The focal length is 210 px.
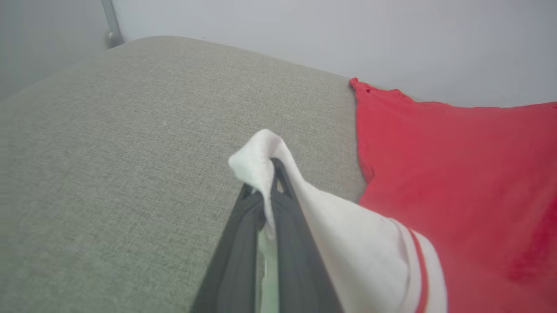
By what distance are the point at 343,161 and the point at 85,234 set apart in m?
0.203

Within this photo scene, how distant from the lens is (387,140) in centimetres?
24.5

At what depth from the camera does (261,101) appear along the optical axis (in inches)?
10.20

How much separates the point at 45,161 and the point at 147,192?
3.50 inches

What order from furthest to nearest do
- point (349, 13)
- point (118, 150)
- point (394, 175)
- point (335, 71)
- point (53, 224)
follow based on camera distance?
point (335, 71) > point (349, 13) > point (394, 175) > point (118, 150) > point (53, 224)

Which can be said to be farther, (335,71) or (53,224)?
(335,71)

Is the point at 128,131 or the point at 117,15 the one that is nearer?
the point at 128,131

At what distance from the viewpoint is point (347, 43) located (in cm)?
50.6

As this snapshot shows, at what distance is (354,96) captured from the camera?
12.48 inches

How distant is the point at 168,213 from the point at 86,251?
4.8 centimetres

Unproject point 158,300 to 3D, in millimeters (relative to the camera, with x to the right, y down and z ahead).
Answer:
(-64, 83, 112)

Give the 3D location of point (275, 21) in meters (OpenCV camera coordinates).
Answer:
(-0.004, -0.308, 0.513)

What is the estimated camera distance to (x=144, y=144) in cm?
18.3

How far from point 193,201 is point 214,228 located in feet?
0.086

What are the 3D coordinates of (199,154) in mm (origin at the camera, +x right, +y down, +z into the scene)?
(-67, 5, 184)

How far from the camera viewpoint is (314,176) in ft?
0.611

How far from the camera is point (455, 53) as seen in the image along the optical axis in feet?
1.522

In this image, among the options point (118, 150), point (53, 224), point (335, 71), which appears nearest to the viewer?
point (53, 224)

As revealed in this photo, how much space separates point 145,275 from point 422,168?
248 millimetres

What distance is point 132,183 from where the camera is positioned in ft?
0.512

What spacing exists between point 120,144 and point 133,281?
114 millimetres

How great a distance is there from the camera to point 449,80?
501 millimetres

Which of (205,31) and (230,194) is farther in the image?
(205,31)
